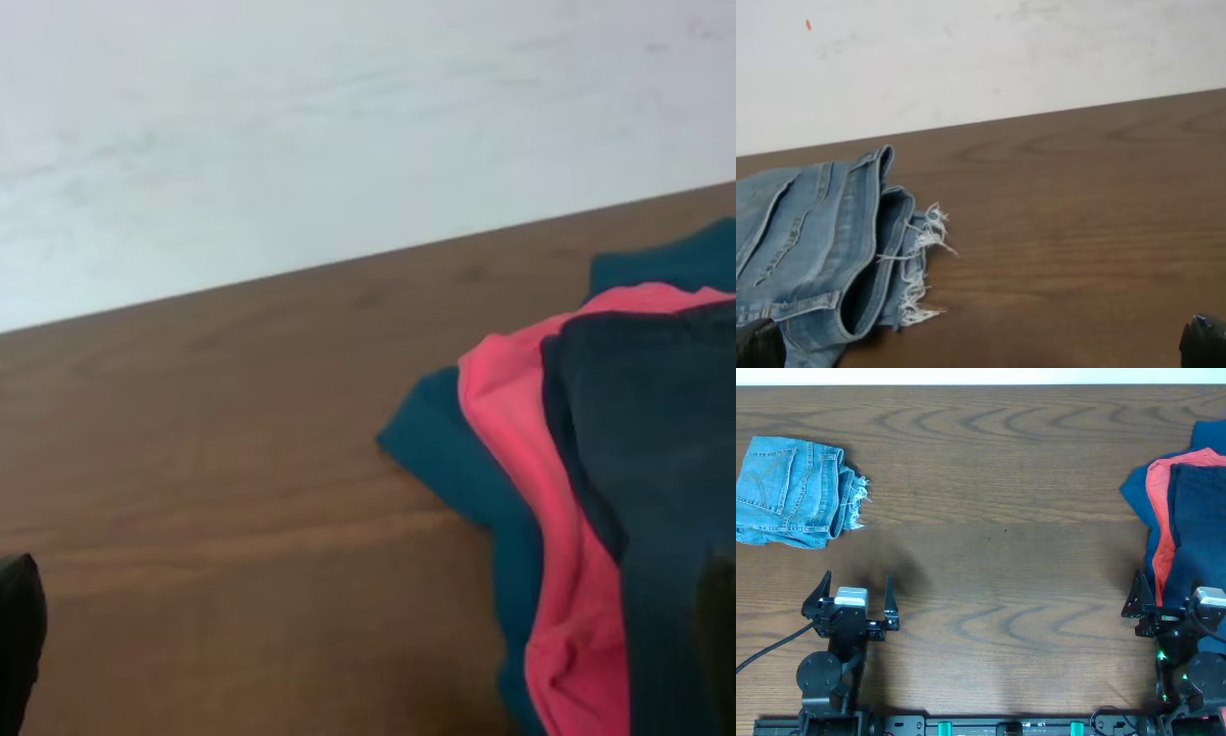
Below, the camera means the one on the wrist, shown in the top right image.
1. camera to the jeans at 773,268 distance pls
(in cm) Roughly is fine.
31 centimeters.
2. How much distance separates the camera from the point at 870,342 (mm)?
303 millimeters.
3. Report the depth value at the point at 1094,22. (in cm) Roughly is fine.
55 centimeters.
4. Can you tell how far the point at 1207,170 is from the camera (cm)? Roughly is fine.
43 centimeters.
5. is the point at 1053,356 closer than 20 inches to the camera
Yep.
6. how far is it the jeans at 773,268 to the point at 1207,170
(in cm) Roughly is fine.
41 centimeters.
